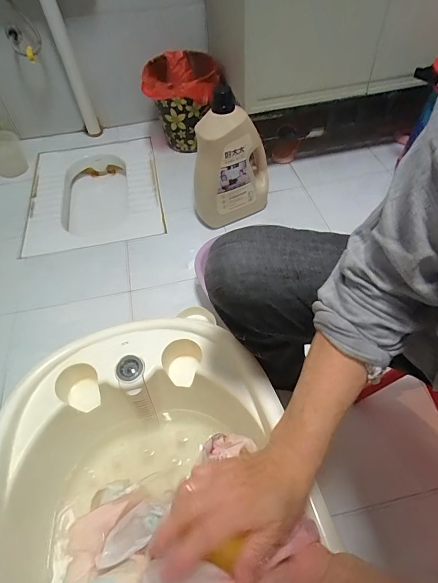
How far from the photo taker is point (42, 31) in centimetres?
108.4

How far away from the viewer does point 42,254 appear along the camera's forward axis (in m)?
1.05

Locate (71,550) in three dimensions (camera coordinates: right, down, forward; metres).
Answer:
(-0.225, 0.395, 0.550)

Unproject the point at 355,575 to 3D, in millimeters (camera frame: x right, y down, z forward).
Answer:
(100, 210, 266)

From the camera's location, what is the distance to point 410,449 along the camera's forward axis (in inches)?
27.24

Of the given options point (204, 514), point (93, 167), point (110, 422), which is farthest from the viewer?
point (93, 167)

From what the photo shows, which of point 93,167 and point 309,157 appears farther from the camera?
point 93,167

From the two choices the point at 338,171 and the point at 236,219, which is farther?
the point at 338,171

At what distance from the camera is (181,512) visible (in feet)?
1.01

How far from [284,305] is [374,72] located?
952mm

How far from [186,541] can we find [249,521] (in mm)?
53

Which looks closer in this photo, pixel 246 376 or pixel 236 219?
pixel 246 376

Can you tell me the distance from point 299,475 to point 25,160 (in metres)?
1.37

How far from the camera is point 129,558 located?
54.5 cm

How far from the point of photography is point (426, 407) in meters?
0.72

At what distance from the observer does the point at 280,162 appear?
124.9 cm

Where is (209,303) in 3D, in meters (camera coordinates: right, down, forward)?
(-0.026, 0.032, 0.933)

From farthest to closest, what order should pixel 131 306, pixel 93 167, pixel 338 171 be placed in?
pixel 93 167 > pixel 338 171 > pixel 131 306

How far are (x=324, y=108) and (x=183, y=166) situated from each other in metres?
0.47

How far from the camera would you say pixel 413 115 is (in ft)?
3.79

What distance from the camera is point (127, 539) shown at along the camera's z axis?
22.13 inches

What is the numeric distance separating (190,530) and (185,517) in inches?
0.45

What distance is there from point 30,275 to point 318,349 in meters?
0.91
